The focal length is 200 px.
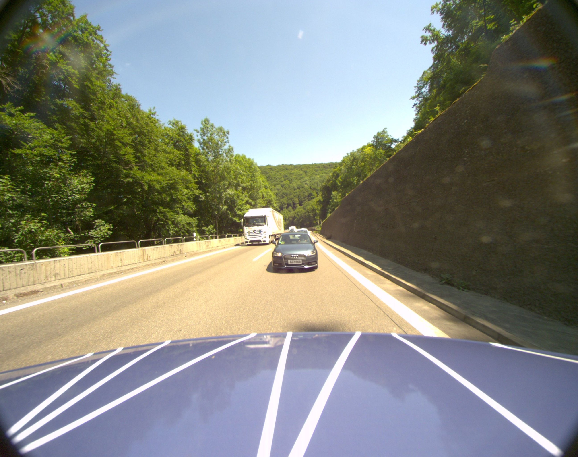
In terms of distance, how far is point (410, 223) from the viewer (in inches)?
270

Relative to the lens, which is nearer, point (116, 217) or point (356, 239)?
point (356, 239)

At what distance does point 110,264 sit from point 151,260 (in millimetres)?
2296

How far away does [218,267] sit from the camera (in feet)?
31.2

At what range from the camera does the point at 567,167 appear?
118 inches

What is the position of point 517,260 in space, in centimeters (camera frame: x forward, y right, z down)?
(334, 373, 49)

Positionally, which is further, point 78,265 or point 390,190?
point 390,190

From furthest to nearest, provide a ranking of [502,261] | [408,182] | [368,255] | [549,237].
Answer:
[368,255]
[408,182]
[502,261]
[549,237]

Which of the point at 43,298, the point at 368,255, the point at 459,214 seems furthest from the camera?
the point at 368,255

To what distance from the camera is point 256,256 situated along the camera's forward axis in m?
12.6

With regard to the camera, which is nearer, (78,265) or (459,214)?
(459,214)

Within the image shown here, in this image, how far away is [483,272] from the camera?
12.6 feet

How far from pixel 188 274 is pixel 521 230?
9.47 metres

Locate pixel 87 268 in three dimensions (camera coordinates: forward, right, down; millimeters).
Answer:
(7542, -7528, 1411)

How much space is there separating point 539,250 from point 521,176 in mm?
1410

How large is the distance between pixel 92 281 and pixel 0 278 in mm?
1905

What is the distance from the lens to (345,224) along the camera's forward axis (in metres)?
17.7

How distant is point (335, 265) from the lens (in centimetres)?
905

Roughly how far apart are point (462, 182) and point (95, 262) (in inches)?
484

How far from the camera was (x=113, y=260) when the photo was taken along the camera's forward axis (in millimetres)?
8575

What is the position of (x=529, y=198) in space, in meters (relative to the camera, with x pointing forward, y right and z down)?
(3.38, 3.99, -0.54)

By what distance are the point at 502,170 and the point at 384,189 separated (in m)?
6.30

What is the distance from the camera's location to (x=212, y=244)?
1824 cm
